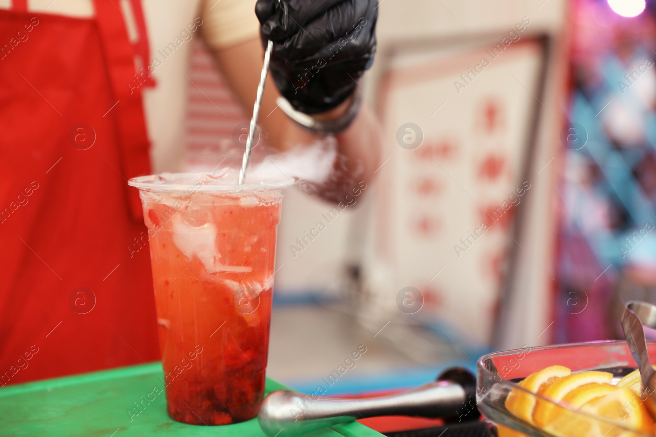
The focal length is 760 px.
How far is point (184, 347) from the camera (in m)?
0.463
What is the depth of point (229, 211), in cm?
45.2
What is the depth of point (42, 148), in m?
0.620
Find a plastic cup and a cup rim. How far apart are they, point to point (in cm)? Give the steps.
Plastic cup: pixel (212, 291), depth ≈ 45.6 cm
Cup rim: pixel (201, 187), depth ≈ 43.4 cm
Difference across the image ≈ 6.2 cm
Depth difference = 45.6 − 43.4 = 2.2 cm
Distance = √(difference across the image² + depth difference²) = √(6.2² + 2.2²) = 6.6 cm
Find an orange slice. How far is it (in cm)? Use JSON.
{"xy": [563, 390], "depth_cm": 37.4}
